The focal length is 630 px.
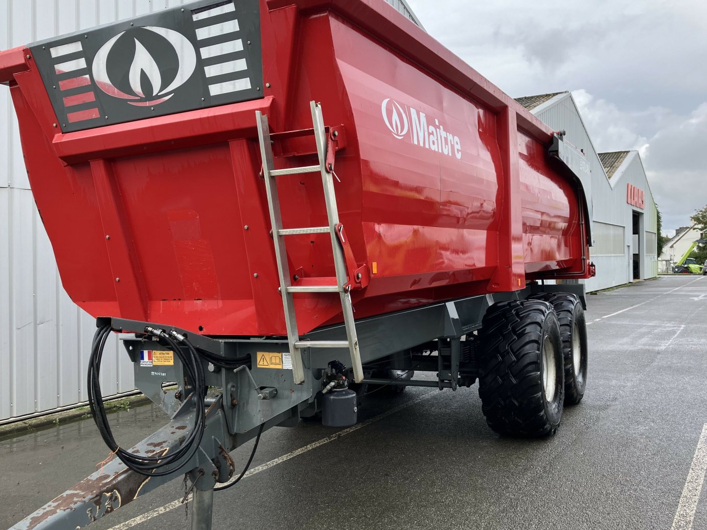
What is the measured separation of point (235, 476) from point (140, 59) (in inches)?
127

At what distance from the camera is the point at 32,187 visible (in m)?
4.08

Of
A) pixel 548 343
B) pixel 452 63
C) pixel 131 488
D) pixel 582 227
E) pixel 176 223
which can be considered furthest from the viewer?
pixel 582 227

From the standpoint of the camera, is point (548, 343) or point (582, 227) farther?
point (582, 227)

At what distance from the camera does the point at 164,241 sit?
12.5ft

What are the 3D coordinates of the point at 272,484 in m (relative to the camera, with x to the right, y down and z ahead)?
(-0.62, 1.67, 4.82)

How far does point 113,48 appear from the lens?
3554 millimetres

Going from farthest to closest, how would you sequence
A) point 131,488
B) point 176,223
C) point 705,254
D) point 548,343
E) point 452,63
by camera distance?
point 705,254 → point 548,343 → point 452,63 → point 176,223 → point 131,488

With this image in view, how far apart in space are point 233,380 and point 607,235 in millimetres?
30847

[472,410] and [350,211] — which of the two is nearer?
[350,211]

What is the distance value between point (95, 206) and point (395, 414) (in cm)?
412

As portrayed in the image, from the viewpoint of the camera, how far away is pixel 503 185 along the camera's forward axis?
5381 mm

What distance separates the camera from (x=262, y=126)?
313 cm

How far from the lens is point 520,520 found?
4.05 m

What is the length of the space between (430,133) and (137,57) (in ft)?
6.03

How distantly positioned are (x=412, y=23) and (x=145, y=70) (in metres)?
1.63

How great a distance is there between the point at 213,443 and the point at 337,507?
1.24m

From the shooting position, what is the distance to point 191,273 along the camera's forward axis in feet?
12.5

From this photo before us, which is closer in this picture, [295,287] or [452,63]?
[295,287]

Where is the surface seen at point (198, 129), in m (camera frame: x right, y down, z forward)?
(-0.83, -0.72, 3.39)

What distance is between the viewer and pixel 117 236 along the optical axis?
386cm

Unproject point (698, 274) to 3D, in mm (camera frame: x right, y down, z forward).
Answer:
(30898, 864, 56467)

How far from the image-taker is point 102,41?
356cm
